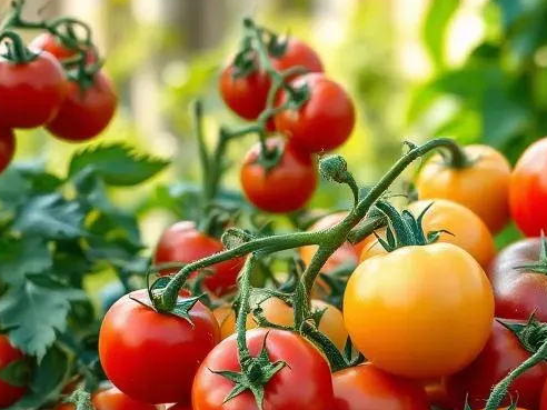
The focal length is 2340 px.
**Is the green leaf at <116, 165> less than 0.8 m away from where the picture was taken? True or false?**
False

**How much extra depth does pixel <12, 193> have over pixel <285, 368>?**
About 0.26 m

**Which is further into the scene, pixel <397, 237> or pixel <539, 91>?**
Pixel <539, 91>

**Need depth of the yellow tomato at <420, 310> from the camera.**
About 1.06 m

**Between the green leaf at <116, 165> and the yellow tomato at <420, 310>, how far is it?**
About 0.36 m

